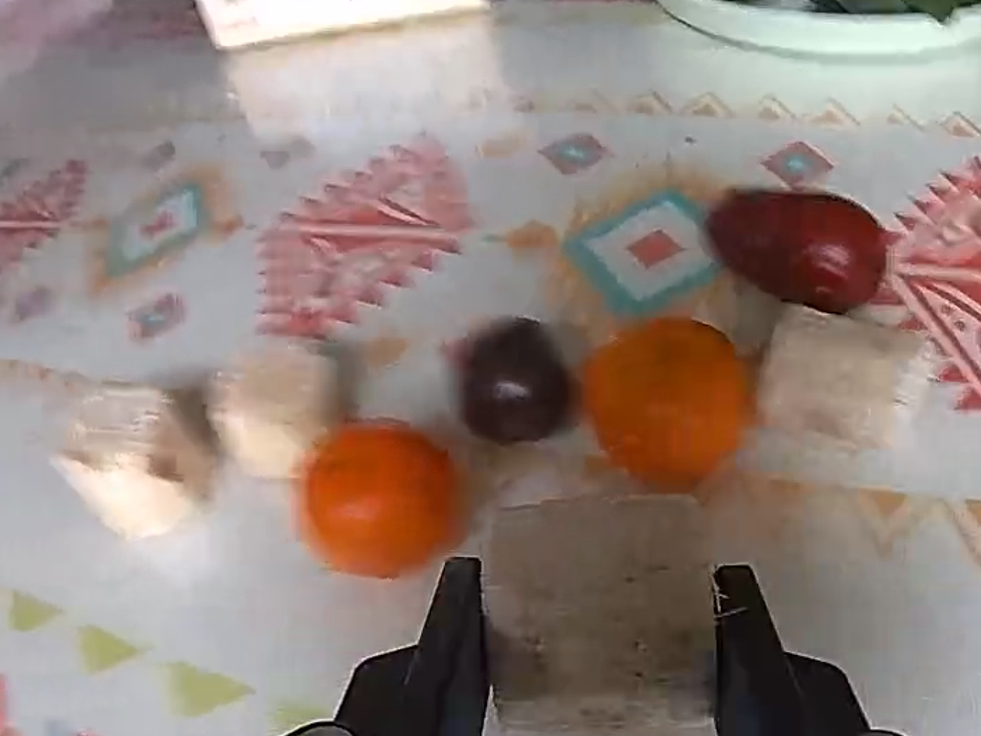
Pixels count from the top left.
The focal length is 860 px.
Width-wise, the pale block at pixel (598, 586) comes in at 3.0 cm.
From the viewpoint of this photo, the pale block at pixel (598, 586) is 10.9 cm away.
